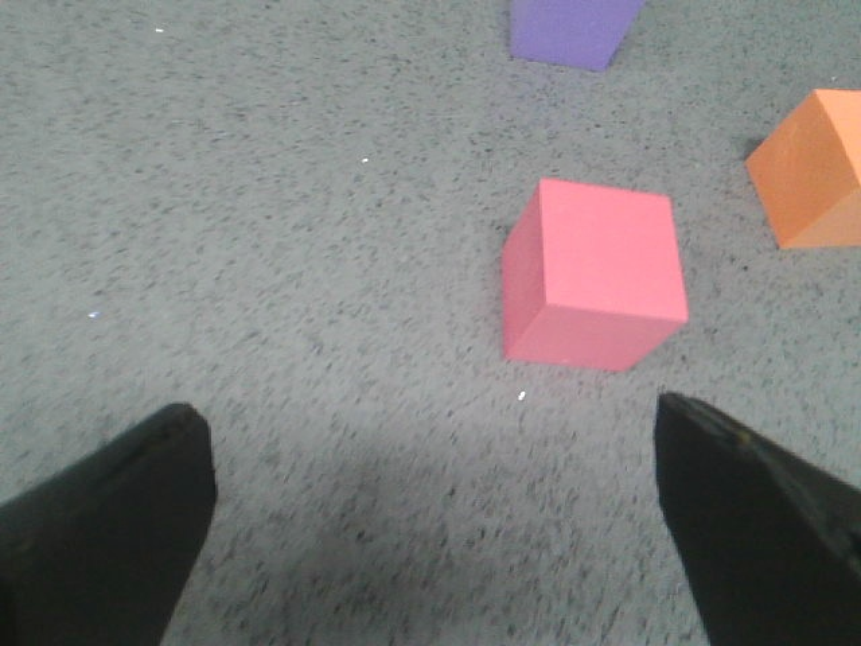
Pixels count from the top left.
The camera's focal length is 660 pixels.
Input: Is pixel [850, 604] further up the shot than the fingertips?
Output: No.
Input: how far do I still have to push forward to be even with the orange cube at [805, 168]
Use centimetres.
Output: Approximately 25.2 cm.
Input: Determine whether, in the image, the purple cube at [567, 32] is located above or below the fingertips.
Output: Above.
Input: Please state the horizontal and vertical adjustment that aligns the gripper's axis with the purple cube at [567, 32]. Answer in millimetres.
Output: 81 mm right; 79 mm up.
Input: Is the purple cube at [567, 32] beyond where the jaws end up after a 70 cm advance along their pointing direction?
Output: No.
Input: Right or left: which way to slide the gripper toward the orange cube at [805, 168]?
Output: Right.
